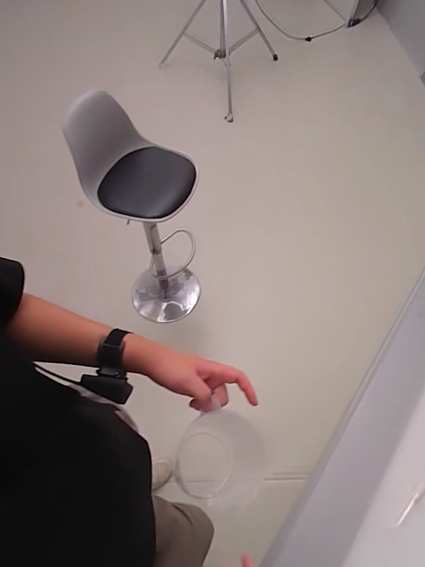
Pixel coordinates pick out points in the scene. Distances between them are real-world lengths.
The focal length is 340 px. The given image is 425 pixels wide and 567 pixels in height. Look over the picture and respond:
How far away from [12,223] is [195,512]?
54.56 inches

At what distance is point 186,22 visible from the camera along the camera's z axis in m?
2.339

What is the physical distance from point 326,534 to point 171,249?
123.6cm

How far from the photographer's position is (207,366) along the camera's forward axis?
1.501ft

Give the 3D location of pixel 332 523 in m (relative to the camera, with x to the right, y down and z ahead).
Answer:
(0.256, 0.510, 0.716)

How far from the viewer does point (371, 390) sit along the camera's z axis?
86.0cm

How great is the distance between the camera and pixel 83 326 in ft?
1.592

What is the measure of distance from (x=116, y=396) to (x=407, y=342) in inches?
30.30

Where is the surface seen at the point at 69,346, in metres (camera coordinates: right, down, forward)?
(-0.207, 0.092, 0.489)

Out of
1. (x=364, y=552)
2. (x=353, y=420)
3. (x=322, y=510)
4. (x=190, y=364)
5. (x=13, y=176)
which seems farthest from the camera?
(x=13, y=176)

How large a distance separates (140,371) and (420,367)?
2.416ft

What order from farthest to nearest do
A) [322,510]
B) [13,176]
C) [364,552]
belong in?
[13,176]
[322,510]
[364,552]

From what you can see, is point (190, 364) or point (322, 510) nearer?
point (190, 364)

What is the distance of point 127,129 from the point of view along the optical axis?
46.64 inches

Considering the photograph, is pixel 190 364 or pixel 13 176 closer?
pixel 190 364

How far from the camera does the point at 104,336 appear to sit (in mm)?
482

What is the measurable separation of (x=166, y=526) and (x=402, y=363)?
67.7cm

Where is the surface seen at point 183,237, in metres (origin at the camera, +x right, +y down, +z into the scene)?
(-0.137, -0.216, 1.584)

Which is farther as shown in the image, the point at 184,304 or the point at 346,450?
the point at 184,304

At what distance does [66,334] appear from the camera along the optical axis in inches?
19.08

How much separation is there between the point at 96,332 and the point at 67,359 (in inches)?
2.52

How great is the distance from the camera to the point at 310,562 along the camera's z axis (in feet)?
2.241

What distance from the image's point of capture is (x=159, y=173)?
1.241 m
